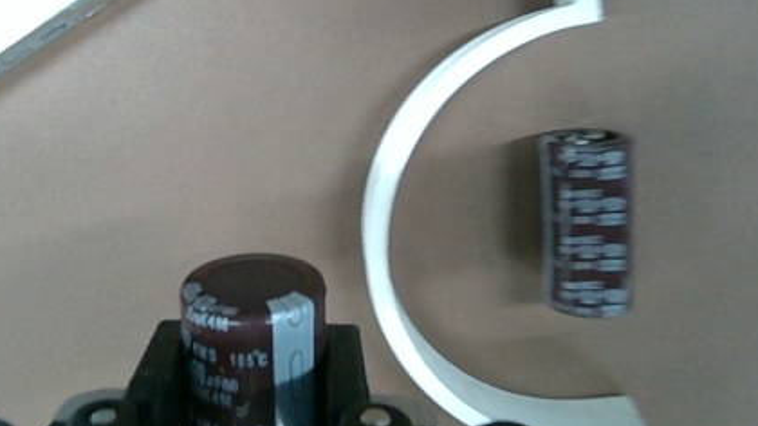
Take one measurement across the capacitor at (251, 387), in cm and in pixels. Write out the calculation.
Actual size ≈ 2.5 cm
Opposite edges: (190, 387), (320, 387)
Apparent size = 320 - 190 = 130 px
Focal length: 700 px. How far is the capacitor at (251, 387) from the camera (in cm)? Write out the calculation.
Distance from the camera = focal length * actual size / apparent size = 700 * 2.5 / 130 = 13.5 cm
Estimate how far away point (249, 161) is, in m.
0.264
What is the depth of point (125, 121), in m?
0.264
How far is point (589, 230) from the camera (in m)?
0.234
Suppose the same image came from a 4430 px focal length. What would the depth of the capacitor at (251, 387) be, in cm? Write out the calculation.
Distance from the camera = focal length * actual size / apparent size = 4430 * 2.5 / 130 = 85.2 cm
